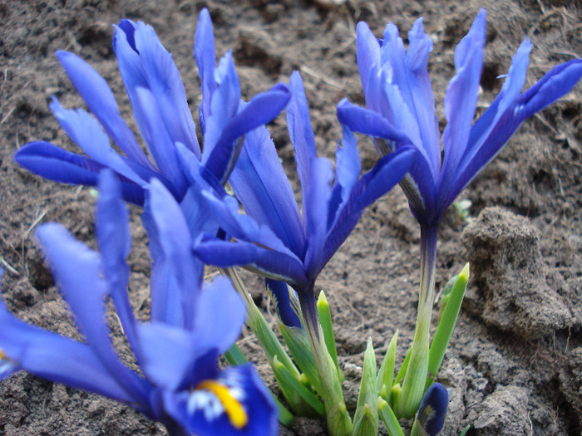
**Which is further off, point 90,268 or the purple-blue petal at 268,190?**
The purple-blue petal at 268,190 is further away.

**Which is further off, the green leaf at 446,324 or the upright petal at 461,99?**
The green leaf is further away.

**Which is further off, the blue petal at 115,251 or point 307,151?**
Point 307,151 is further away.

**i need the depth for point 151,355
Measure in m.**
Around 0.136 metres.

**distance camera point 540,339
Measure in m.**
It's about 0.232 metres away.

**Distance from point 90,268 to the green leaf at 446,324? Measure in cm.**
It's about 9.9 centimetres.

